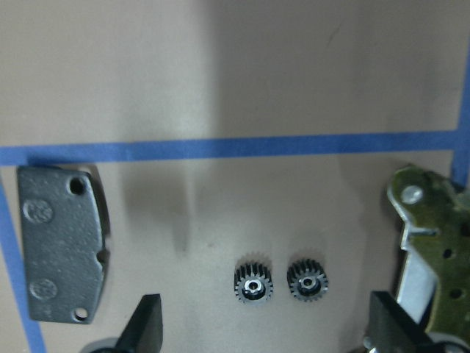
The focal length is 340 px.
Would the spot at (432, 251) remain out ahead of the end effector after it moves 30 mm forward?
No
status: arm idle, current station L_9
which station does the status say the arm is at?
station L_9
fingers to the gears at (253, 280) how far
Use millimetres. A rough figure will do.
29
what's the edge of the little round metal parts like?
ridged with small teeth
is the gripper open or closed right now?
it's open
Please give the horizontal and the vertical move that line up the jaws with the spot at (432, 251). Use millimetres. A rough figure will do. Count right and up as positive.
[+87, +19]
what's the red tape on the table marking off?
the tape is actually blue, not red.
